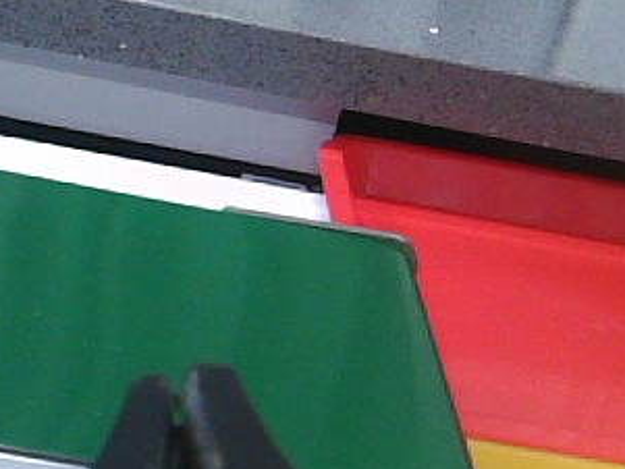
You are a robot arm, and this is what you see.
**Estimate how far from the lens the spot at pixel 381,138 is. Roughly is fine.**
about 22 in

**Depth of the spot at pixel 333,23 from the viewer? Roughly is fine.**
about 22 in

**What depth would a depth sensor at the camera report for the spot at pixel 590,428? Roughly is fine.**
about 17 in

**Judging by depth only, is the spot at pixel 289,420 nearer to the viewer than the spot at pixel 119,210? True or false?**
true

**How far into the scene is the spot at pixel 565,418, counting from the camera? Roughly is fine.**
about 17 in

